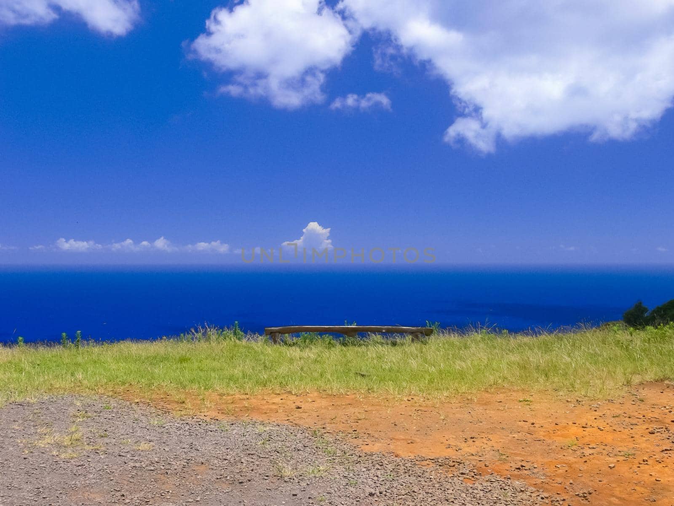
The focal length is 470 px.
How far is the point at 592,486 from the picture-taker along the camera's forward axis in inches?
176

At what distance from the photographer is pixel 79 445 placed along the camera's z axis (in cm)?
544

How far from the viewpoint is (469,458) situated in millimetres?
5168

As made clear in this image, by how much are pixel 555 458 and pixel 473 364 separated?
14.9ft

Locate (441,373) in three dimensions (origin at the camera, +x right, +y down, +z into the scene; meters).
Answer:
(2.00, 2.30, 9.01)

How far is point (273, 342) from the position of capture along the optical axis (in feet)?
45.1

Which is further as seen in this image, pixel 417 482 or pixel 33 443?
pixel 33 443

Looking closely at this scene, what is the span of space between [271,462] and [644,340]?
32.6 feet

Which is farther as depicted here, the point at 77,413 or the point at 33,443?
the point at 77,413

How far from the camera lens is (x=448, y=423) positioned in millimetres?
6352

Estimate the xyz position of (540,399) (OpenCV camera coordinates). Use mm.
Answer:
(3209, 2306, 7406)

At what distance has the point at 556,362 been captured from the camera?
9398 mm

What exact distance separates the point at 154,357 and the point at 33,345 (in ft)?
19.4

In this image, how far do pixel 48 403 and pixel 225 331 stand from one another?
7677 mm

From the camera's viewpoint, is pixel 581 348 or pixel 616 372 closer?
pixel 616 372

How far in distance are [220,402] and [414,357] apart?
4.98m

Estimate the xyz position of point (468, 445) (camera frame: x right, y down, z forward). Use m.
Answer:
(1.56, 2.27, 5.57)

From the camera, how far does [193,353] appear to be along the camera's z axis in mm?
12109

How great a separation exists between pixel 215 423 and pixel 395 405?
8.83 feet

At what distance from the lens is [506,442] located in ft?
18.4

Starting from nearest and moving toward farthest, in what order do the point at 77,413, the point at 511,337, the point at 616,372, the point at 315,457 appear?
the point at 315,457 < the point at 77,413 < the point at 616,372 < the point at 511,337

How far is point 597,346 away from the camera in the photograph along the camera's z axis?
1105 cm

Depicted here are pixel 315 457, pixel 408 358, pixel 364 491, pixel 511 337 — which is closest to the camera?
pixel 364 491
